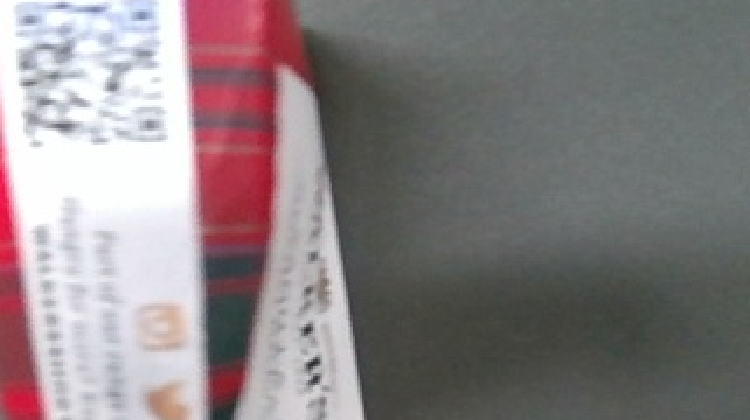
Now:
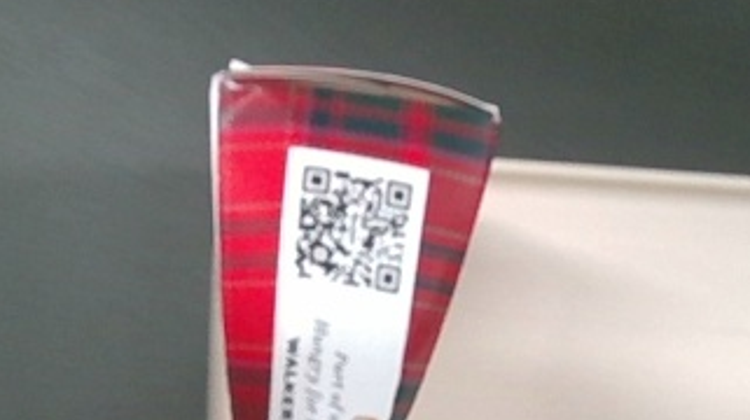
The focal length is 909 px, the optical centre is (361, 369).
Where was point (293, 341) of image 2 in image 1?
moved
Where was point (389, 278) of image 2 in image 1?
moved
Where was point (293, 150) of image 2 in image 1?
moved
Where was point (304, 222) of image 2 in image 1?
moved
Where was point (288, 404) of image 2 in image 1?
moved
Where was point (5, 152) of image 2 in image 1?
out of view
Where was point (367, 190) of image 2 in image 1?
moved
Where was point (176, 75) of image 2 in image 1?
out of view
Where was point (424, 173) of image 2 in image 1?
moved
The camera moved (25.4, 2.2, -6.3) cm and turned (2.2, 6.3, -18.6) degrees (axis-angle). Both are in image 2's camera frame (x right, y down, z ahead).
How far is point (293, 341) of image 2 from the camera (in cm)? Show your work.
Match in image 1: it moved, so can't triangulate
Depth ~ 12.1 cm
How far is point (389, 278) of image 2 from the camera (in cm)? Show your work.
Match in image 1: it moved, so can't triangulate
Depth ~ 12.4 cm
